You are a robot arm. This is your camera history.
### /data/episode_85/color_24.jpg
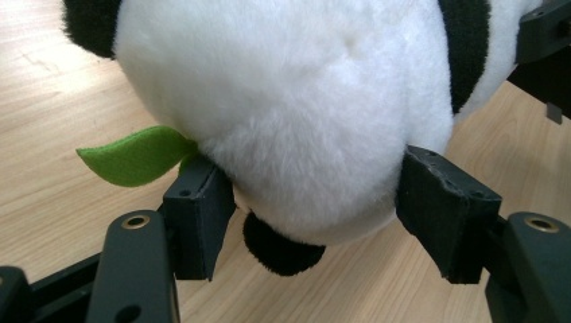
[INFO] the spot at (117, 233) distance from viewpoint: 6.6 cm
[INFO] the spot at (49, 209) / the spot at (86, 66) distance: 12.7 cm
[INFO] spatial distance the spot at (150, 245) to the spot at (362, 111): 7.5 cm
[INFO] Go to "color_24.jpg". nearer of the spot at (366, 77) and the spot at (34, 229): the spot at (366, 77)
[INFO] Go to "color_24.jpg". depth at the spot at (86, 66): 23.1 cm
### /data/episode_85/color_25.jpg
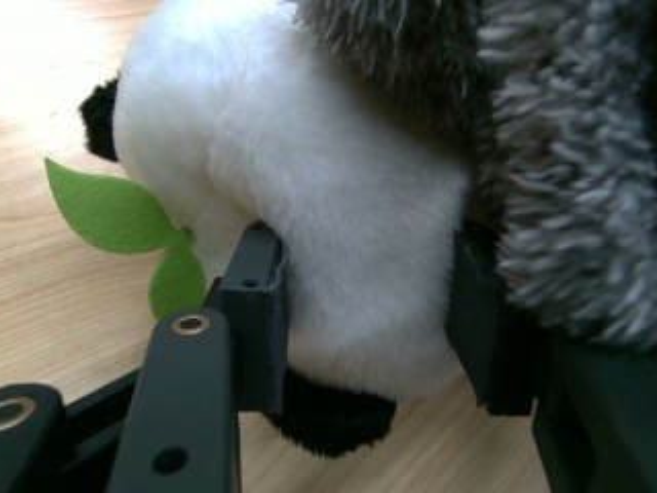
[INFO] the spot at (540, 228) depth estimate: 7.3 cm
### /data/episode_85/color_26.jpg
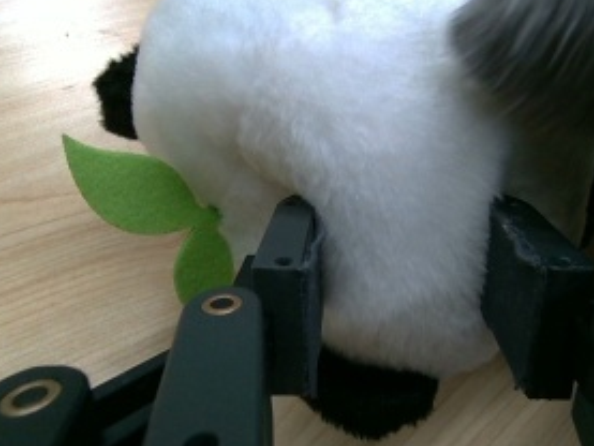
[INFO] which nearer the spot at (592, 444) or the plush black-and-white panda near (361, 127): the spot at (592, 444)
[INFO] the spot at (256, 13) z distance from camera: 11.4 cm
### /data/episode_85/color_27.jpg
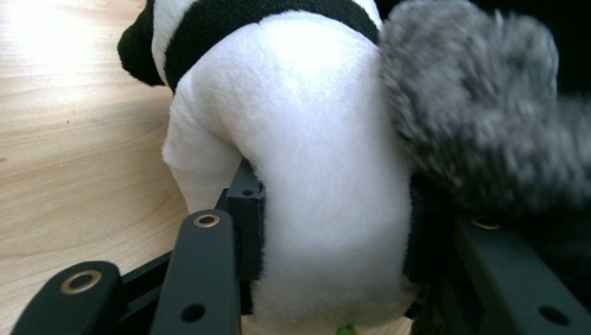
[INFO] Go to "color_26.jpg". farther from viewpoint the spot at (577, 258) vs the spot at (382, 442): the spot at (382, 442)
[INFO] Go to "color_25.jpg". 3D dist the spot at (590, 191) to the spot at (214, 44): 8.1 cm
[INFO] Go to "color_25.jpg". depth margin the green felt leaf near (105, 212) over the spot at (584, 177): 4.1 cm
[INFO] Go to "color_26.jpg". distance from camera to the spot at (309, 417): 14.4 cm
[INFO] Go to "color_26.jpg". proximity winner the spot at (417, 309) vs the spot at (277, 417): the spot at (417, 309)
